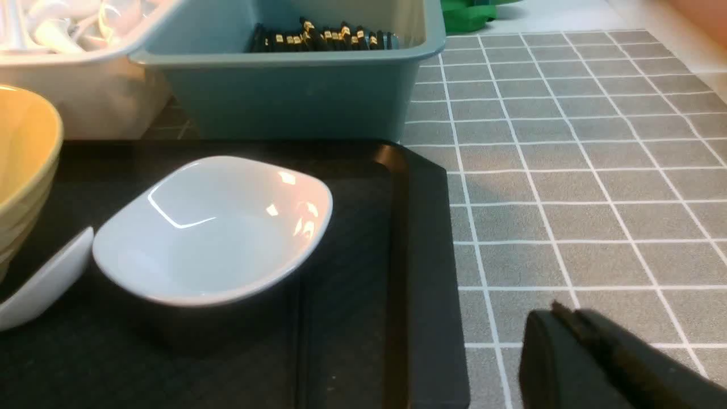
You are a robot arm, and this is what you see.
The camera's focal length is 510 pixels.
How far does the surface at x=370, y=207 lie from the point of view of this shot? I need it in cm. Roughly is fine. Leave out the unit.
36
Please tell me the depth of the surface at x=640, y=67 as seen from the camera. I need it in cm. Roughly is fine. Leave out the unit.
55
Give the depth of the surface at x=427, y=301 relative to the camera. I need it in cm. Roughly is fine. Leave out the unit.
25
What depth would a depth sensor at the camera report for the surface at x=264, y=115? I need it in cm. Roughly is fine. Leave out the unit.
41
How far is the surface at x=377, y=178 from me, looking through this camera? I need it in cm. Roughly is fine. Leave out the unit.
39
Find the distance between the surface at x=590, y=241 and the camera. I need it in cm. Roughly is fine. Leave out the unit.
33
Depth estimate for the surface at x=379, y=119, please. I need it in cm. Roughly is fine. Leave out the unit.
41
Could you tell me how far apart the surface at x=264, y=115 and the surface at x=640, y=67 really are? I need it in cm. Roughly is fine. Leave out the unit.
41
